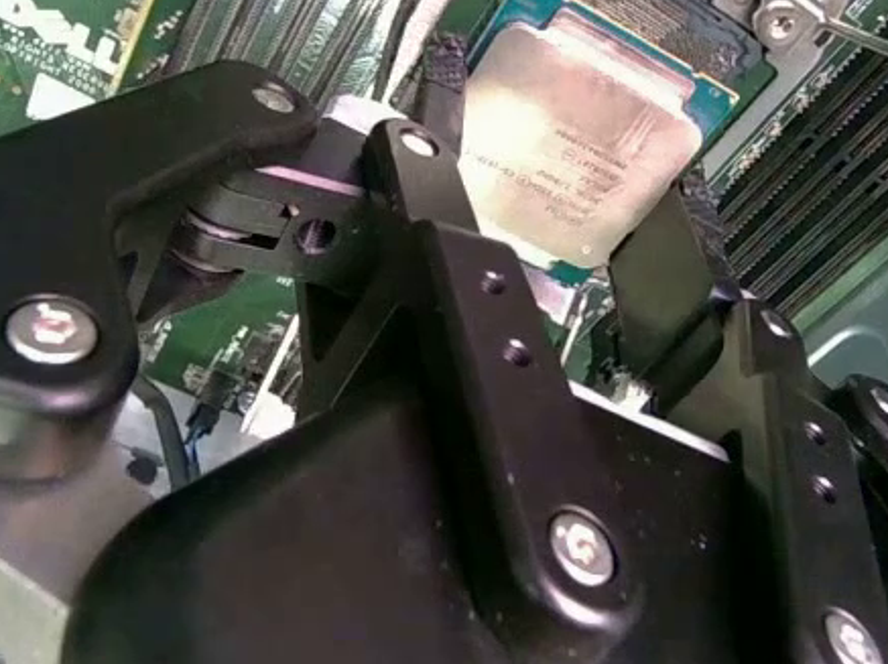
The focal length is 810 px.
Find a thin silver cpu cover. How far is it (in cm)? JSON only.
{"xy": [580, 135], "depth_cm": 14.2}
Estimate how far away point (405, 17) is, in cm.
16.4
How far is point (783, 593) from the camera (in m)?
0.069
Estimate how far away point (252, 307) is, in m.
0.214
